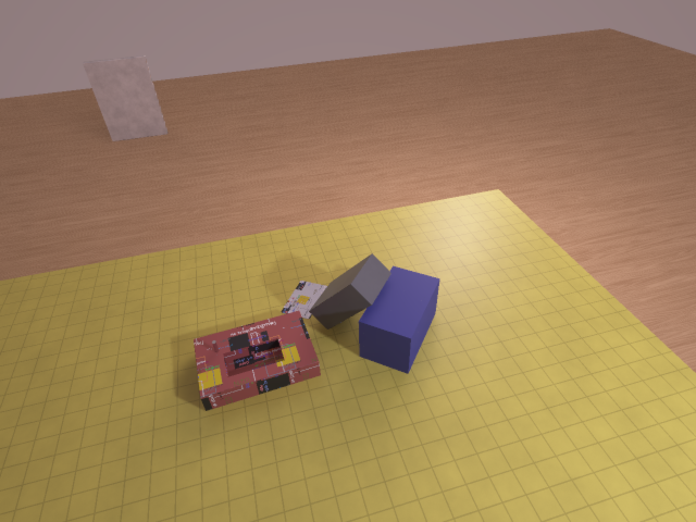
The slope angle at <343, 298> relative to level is 90°.
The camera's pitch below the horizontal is 39°.
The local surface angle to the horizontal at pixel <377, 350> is 90°.
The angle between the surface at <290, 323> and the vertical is 90°.
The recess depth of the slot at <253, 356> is 20 mm.
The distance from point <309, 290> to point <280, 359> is 167 mm.
